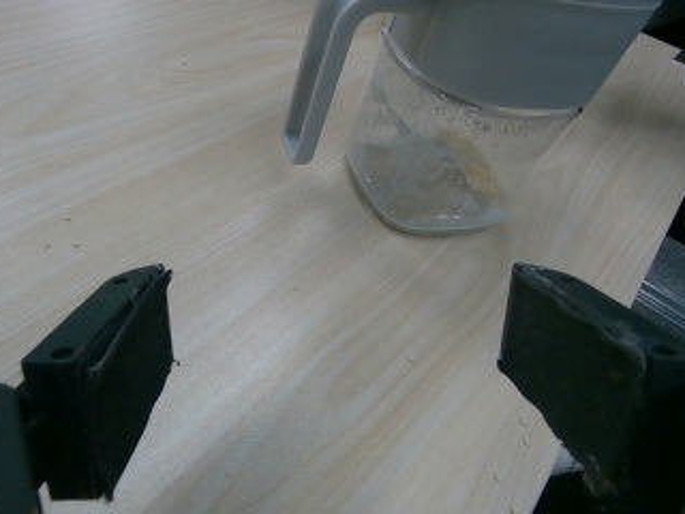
> Can you tell how much farther the camera is from the jar at <446, 129> than from pixel <114, 341>?
a: 11.0 cm
b: 42.7 cm
c: 5.6 cm
d: 21.6 cm
a
> Can you tell how much farther the camera is from pixel <58, 157> than from pixel <546, 489>?
a: 3.0 cm
b: 1.4 cm
c: 2.0 cm
a
> For this image, determine the depth of pixel <482, 161>.
a: 18.2 cm
b: 8.9 cm
a
> Find the depth of pixel <472, 116>.
a: 46.4 cm
b: 28.2 cm
c: 17.2 cm
c
> How far off is the jar at <446, 129> from pixel <375, 234>?
a: 7.7 cm
b: 5.3 cm
b
